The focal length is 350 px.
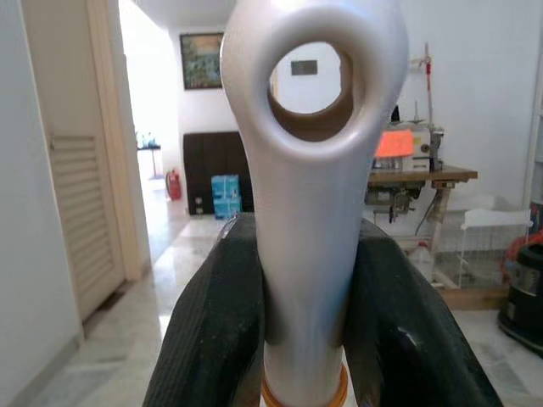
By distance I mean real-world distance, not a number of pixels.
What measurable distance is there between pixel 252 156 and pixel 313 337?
0.140ft

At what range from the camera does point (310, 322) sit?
7.3cm

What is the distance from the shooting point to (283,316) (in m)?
0.072

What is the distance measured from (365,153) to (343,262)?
0.070 feet

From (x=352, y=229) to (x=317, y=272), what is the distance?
11 millimetres

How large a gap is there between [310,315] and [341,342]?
0.68 inches

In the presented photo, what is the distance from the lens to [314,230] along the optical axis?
6.2 cm

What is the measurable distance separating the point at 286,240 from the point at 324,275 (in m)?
0.011

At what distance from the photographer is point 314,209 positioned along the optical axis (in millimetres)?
60

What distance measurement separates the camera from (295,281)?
67 mm

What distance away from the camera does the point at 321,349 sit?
7.9cm

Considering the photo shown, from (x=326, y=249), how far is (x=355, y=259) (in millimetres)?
11

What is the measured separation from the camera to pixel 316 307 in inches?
2.77

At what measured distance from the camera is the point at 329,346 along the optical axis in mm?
80

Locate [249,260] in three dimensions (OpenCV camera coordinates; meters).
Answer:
(-0.005, 0.012, 0.067)

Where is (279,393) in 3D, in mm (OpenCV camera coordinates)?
(1, 50, 90)

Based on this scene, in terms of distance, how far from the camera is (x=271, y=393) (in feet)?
0.297

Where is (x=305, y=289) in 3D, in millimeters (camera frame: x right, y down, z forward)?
(6, 17, 68)
